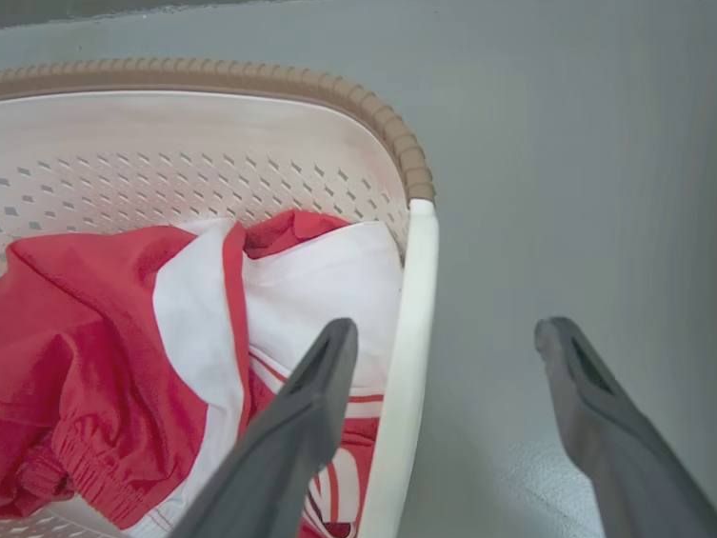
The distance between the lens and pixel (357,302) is 25.4 centimeters.
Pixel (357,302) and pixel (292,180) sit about 7.2 centimeters from each other.
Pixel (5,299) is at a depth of 27.1 centimeters.
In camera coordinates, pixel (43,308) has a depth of 26.4 centimeters.
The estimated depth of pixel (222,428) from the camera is 24.2 centimeters.
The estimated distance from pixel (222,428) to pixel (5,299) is 13.7 centimeters.
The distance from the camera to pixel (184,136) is 26.1 centimeters.
